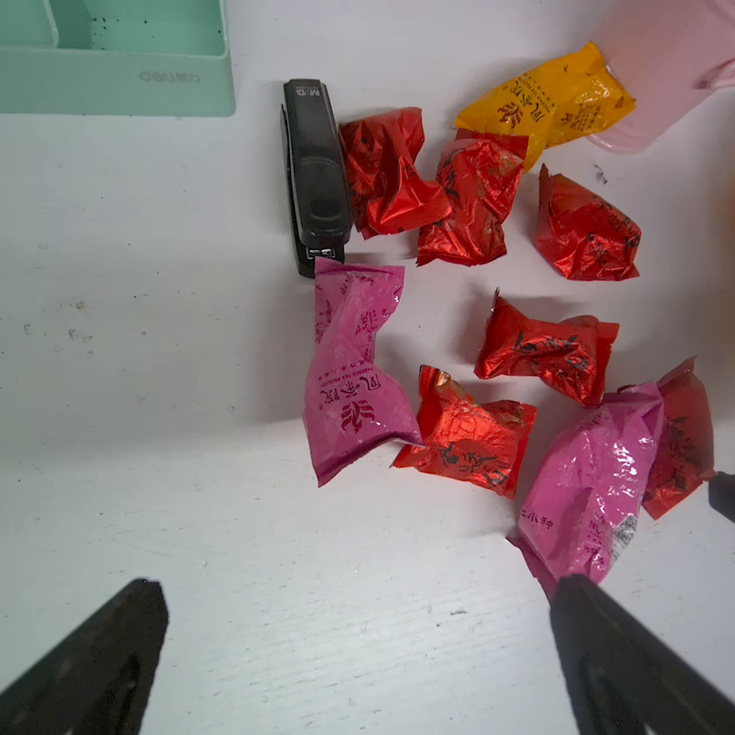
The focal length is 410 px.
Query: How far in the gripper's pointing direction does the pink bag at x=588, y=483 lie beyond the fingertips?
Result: Close to 4.0 inches.
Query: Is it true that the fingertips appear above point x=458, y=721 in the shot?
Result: Yes.
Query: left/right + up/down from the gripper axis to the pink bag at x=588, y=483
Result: Go 4.6 inches right and 2.4 inches down.
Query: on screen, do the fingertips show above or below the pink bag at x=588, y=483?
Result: In the image, the fingertips are below the pink bag at x=588, y=483.
